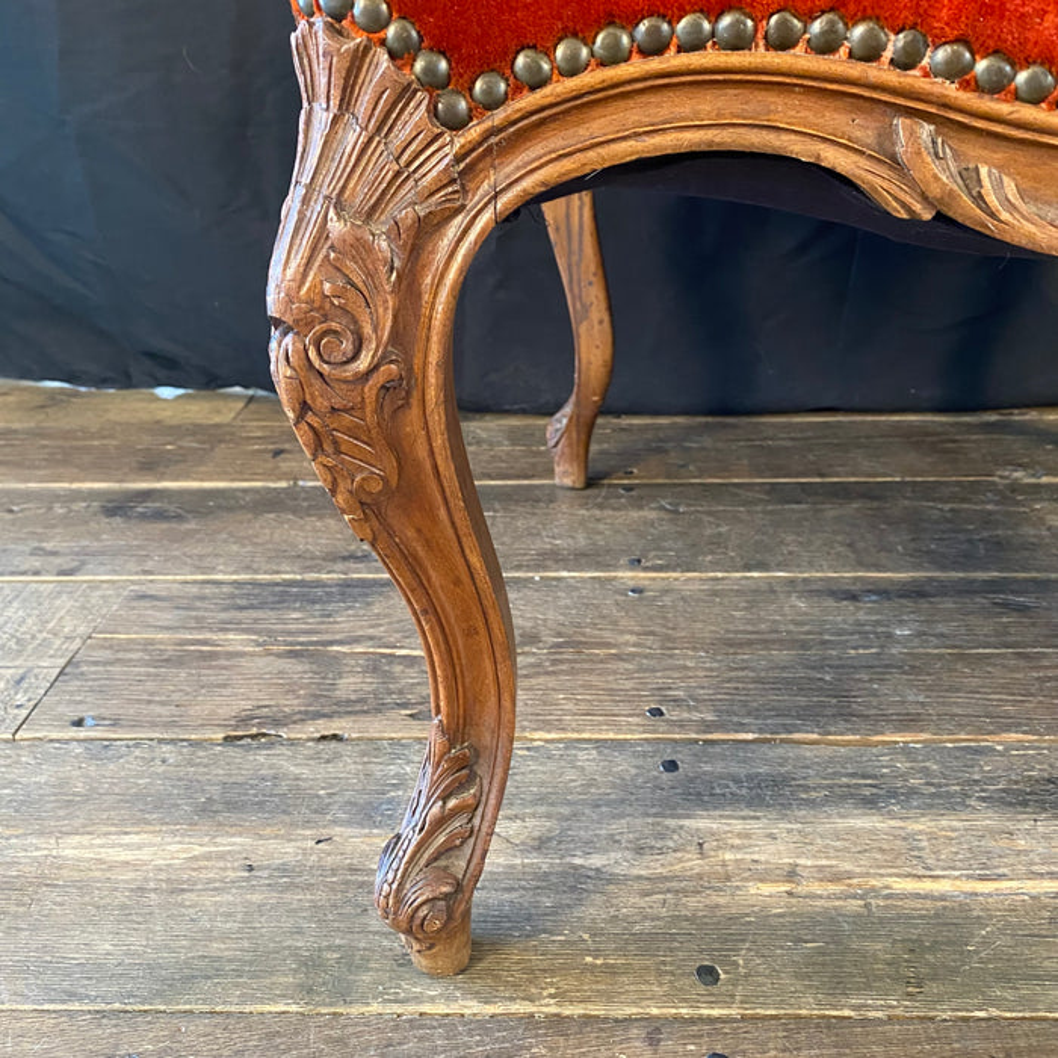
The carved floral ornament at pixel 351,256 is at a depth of five hundred six millimetres.
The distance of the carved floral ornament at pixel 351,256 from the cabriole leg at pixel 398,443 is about seventy-two millimetres.
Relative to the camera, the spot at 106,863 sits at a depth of seven hundred millimetres.
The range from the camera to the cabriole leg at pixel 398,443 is five hundred forty millimetres.
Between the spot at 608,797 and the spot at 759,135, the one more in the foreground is the spot at 759,135.
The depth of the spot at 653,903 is six hundred sixty-nine millimetres.
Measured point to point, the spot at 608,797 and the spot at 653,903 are seventy-five millimetres apart.
